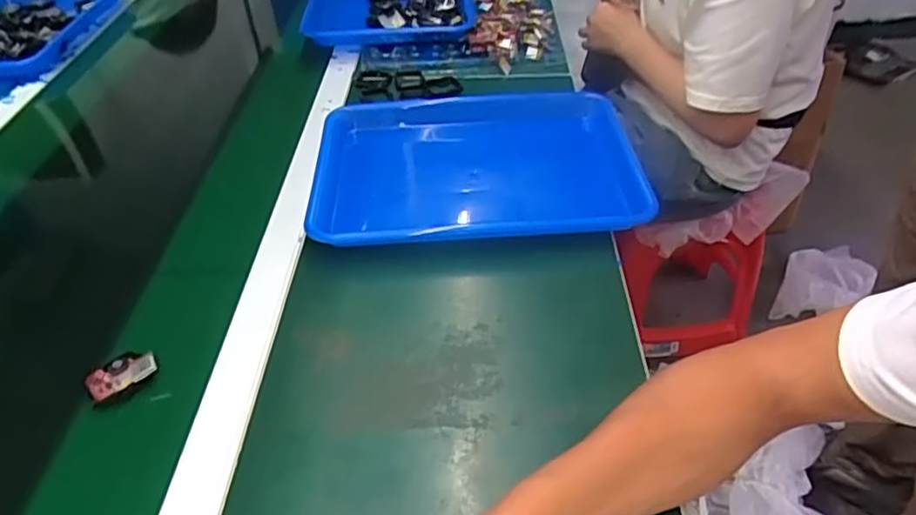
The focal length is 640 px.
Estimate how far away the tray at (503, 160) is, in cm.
68.4
